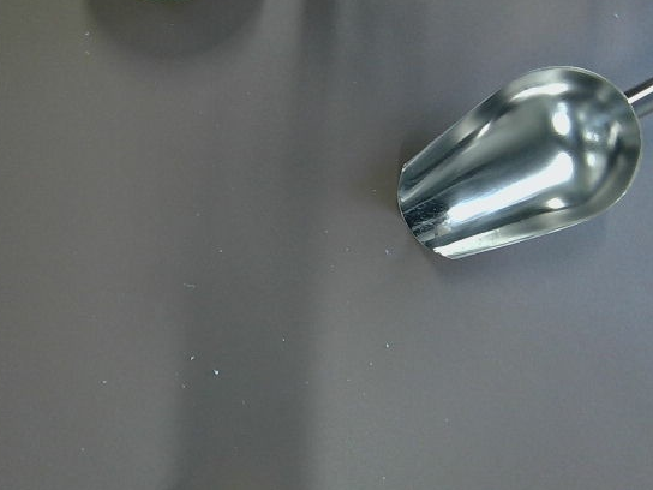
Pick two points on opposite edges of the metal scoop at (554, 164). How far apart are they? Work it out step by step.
Actual size ≈ 10.1 cm
Edge pixels: (527, 73), (573, 225)
Size in the image = √((573 − 527)² + (225 − 73)²) = 159 px
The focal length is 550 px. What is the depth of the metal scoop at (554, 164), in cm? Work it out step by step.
Distance from the camera = focal length × actual size / size in the image = 550 × 10.1 / 159 = 34.9 cm
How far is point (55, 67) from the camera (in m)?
0.41
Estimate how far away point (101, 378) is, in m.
0.39
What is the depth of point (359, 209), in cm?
38.4
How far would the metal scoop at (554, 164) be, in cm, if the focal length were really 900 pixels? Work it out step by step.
Distance from the camera = focal length × actual size / size in the image = 900 × 10.1 / 159 = 57.2 cm
